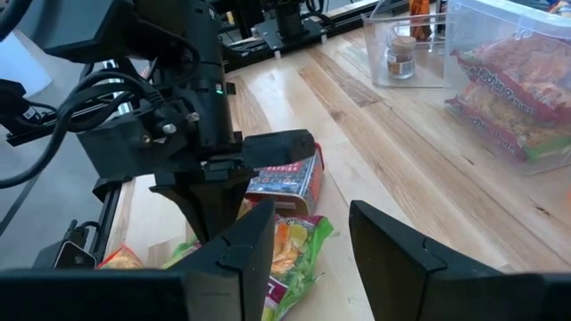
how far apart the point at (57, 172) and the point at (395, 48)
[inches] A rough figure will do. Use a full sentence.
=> In the real scene, the point at (57, 172) and the point at (395, 48) are separated by 103 in, point to point.
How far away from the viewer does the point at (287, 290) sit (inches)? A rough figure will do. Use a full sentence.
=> The point at (287, 290) has a depth from the camera of 9 in.
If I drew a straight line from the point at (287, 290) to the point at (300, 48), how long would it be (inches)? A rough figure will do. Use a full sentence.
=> The straight-line distance between the point at (287, 290) and the point at (300, 48) is 22 in.
